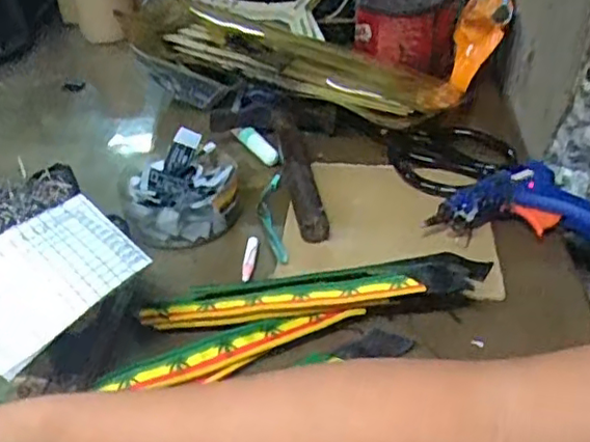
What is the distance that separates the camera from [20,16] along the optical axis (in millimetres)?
878

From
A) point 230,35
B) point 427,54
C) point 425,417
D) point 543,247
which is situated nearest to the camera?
point 425,417

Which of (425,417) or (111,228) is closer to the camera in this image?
(425,417)

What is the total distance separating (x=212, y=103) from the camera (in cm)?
68.0

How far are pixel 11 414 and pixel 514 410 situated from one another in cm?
22.0

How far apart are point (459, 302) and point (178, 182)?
0.236 meters

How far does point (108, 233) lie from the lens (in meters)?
0.373

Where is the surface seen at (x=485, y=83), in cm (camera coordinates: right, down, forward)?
(20.5, -14.8, 71.1)

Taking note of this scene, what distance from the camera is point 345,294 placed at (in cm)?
42.7

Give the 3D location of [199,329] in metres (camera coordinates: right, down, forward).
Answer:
(-0.063, 0.072, 0.427)

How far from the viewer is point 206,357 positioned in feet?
1.333

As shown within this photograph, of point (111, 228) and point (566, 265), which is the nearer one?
point (111, 228)

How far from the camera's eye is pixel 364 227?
0.530m

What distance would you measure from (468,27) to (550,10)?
12.0 centimetres

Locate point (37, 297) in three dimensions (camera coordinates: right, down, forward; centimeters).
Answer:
(-13.4, 4.0, 33.2)

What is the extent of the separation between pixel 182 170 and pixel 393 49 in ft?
0.992

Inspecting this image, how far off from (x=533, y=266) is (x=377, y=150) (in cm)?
21.7

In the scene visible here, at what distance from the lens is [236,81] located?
25.80 inches

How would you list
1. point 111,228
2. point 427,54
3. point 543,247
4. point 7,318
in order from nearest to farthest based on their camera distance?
point 7,318
point 111,228
point 543,247
point 427,54

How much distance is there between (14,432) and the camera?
279 millimetres

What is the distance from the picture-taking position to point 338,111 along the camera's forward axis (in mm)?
600

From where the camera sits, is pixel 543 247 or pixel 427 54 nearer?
pixel 543 247

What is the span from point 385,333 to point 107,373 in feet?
0.586
